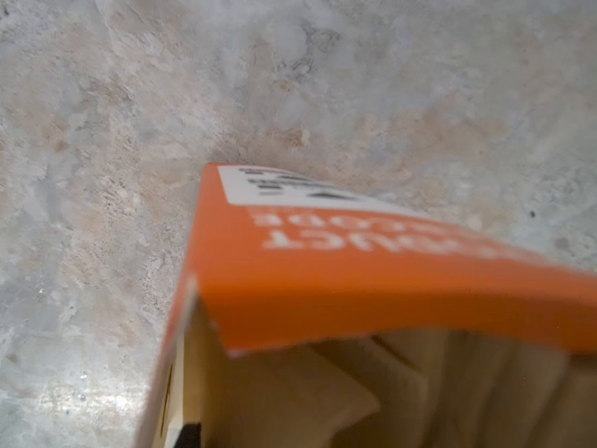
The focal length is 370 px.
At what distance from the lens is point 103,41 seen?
130 millimetres

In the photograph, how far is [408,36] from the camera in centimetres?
14.6

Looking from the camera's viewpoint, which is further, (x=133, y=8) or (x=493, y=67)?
(x=493, y=67)

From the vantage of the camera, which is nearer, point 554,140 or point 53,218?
point 53,218

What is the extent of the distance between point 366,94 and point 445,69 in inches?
1.14

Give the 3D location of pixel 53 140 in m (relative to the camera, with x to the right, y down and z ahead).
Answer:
(-0.099, -0.032, 0.132)

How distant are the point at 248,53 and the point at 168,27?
31 mm

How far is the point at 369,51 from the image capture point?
0.145 metres

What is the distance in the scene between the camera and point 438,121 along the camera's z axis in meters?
0.152

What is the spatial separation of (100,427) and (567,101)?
0.747 ft

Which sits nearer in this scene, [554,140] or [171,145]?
[171,145]

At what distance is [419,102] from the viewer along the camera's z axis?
15.0cm

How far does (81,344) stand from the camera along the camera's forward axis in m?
0.147

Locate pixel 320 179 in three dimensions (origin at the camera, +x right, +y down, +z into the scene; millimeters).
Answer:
(7, -16, 149)

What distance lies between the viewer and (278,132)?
0.473 ft

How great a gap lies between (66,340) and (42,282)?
2.7cm

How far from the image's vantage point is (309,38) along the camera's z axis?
0.462ft

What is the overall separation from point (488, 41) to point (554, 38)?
2.2cm

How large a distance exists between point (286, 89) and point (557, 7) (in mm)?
96

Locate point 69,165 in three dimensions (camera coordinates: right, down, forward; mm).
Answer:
(-93, -23, 134)

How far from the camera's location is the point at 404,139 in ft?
0.497
